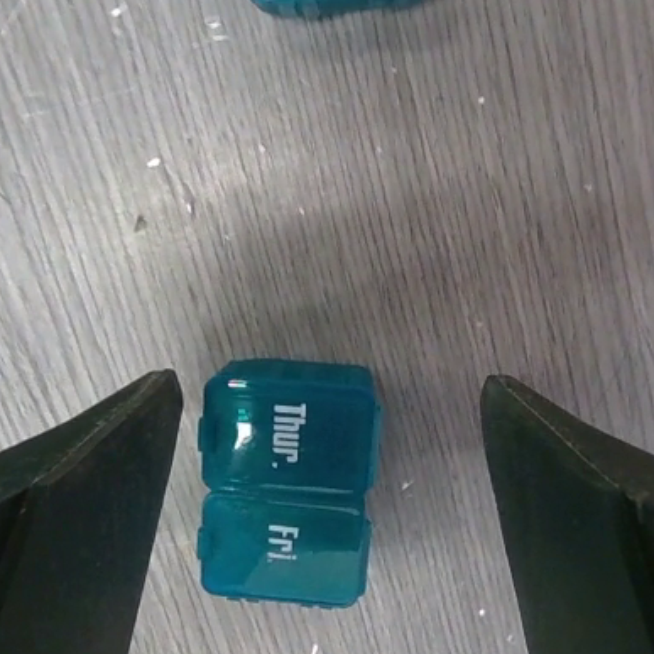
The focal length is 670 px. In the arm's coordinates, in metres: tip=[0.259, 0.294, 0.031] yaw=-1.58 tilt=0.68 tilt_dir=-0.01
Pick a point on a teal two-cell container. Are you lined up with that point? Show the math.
Teal two-cell container: pixel (288, 436)
Spot straight below the gripper: (327, 387)
Error right in the picture ≈ -0.009 m
Error up in the picture ≈ -0.011 m
Picture right, in the arm's axes = (cos(yaw), sin(yaw)) = (cos(-1.58), sin(-1.58)) = (-0.009, -1.000)
Picture up, in the arm's axes = (-sin(yaw), cos(yaw)) = (1.000, -0.009)
Move = error right × picture right + error up × picture up = -0.009 × (-0.009, -1.000) + (-0.011) × (1.000, -0.009) = (-0.011, 0.009) m
Goal = tip + move = (0.259, 0.294) + (-0.011, 0.009) = (0.248, 0.303) m
Length of the move = √((-0.011)² + 0.009²) = 0.014 m
Lined up (within 0.02 m)? 0.014 < 0.02, so yes
